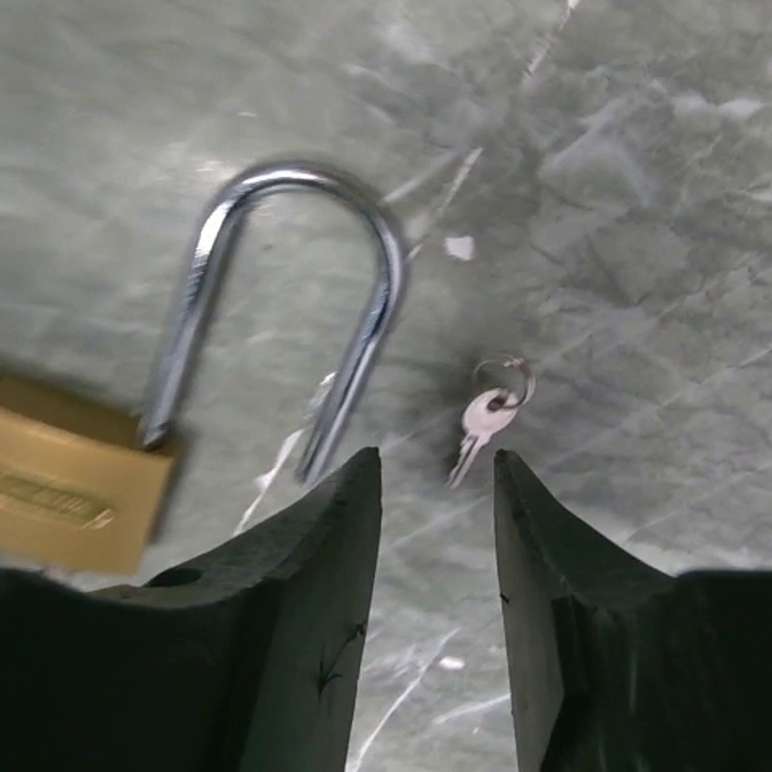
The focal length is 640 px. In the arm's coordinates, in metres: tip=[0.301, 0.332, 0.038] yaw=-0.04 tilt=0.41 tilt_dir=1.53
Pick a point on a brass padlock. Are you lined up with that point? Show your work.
Brass padlock: pixel (47, 473)
Spot straight below the gripper: (437, 419)
Offset right in the picture ~ -0.095 m
Offset up in the picture ~ -0.005 m
Picture right, in the arm's axes = (cos(yaw), sin(yaw)) = (cos(-0.04), sin(-0.04)) = (0.999, -0.040)
Picture up, in the arm's axes = (-sin(yaw), cos(yaw)) = (0.040, 0.999)
Move = offset right * picture right + offset up * picture up = -0.095 * (0.999, -0.040) + (-0.005) * (0.040, 0.999) = (-0.095, -0.001) m
Target = tip + move = (0.301, 0.332) + (-0.095, -0.001) = (0.206, 0.331) m
Distance to move = sqrt((-0.095)**2 + (-0.001)**2) = 0.095 m
Lined up (within 0.02 m)? 0.095 >= 0.02, so no
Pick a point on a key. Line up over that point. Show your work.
Key: pixel (489, 414)
Spot straight below the gripper: (437, 419)
Offset right in the picture ~ 0.014 m
Offset up in the picture ~ 0.004 m
Picture right, in the arm's axes = (cos(yaw), sin(yaw)) = (cos(-0.04), sin(-0.04)) = (0.999, -0.040)
Picture up, in the arm's axes = (-sin(yaw), cos(yaw)) = (0.040, 0.999)
Move = offset right * picture right + offset up * picture up = 0.014 * (0.999, -0.040) + 0.004 * (0.040, 0.999) = (0.014, 0.003) m
Target = tip + move = (0.301, 0.332) + (0.014, 0.003) = (0.315, 0.335) m
Distance to move = sqrt(0.014**2 + 0.003**2) = 0.014 m
Lined up before moving (within 0.02 m)? 0.014 < 0.02, so yes
